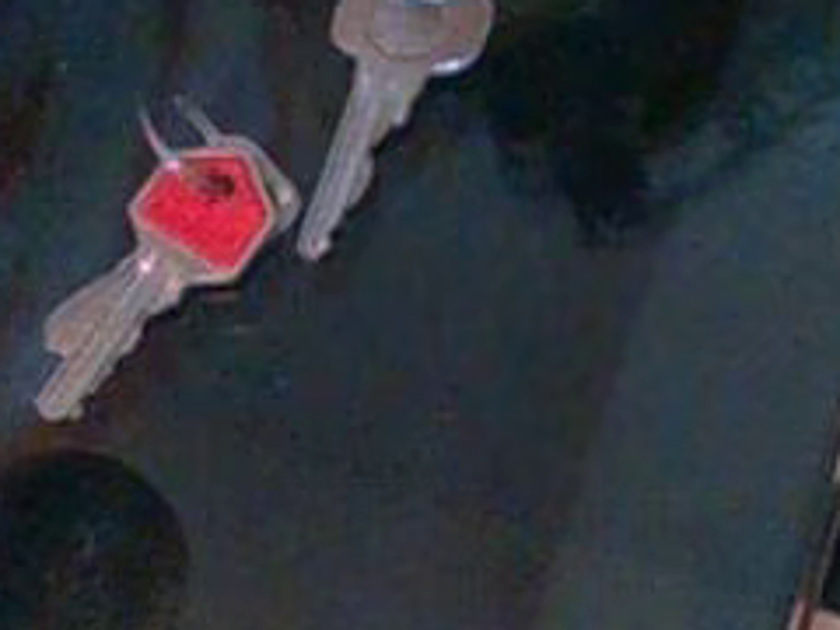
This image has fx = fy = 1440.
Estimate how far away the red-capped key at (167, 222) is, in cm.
23.8
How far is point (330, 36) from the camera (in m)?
0.250
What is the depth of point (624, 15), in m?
0.254
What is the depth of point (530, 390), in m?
0.240
